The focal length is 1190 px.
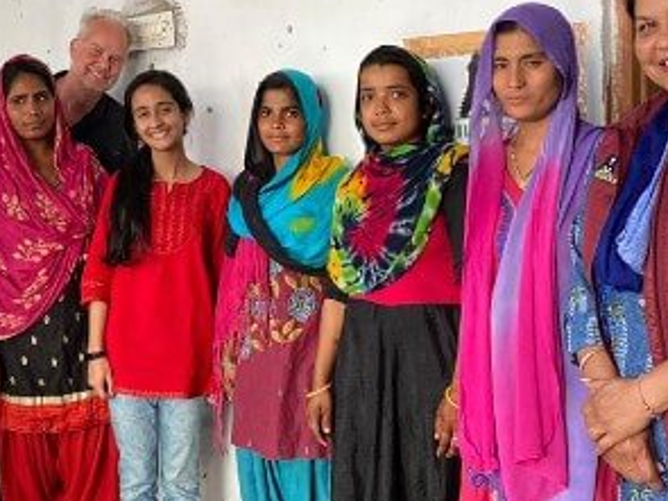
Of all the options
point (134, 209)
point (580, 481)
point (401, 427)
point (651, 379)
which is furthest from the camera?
point (134, 209)

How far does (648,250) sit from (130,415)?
1701 mm

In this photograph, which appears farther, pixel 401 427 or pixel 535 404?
pixel 401 427

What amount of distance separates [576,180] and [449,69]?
715 mm

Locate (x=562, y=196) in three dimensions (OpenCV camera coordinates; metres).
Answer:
(0.40, -0.10, 2.16)

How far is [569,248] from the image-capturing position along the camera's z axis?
6.96ft

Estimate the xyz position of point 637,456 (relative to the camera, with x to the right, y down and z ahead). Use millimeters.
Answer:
(453, 308, 1866)

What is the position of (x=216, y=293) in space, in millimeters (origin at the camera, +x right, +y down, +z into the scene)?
(-311, 113, 3134)

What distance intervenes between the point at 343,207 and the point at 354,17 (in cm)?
66

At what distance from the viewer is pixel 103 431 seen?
3.33 m

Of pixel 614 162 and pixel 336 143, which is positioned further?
pixel 336 143

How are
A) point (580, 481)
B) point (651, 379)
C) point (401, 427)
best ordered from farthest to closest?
point (401, 427)
point (580, 481)
point (651, 379)

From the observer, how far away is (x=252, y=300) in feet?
9.51

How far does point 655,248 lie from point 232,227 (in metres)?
1.33

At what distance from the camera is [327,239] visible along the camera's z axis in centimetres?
276

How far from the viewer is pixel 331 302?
2662mm

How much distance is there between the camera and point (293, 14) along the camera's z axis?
10.4ft

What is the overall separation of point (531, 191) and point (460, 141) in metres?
0.51

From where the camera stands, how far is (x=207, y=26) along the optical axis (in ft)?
11.3

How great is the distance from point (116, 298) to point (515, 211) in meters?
1.29

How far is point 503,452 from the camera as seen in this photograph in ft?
7.23

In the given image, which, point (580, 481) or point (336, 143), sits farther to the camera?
point (336, 143)

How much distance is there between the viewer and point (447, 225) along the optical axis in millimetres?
2479
